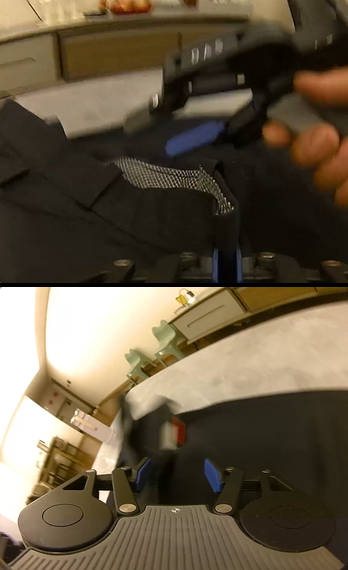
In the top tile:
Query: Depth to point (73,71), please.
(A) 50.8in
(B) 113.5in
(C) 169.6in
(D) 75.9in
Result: A
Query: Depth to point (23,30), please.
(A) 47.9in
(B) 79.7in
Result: A
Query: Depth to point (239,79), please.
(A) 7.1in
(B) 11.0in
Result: A
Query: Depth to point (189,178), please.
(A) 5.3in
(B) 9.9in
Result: B
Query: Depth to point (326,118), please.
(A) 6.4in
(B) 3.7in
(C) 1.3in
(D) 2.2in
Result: A
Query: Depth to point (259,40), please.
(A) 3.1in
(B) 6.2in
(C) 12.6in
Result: B
